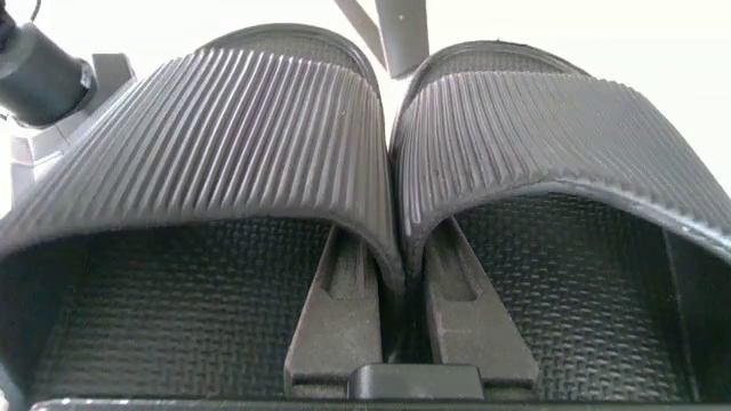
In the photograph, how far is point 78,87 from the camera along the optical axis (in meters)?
0.363

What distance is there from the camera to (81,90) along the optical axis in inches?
14.44

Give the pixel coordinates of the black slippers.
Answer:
(378, 148)

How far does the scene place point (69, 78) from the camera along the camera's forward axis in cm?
35.5
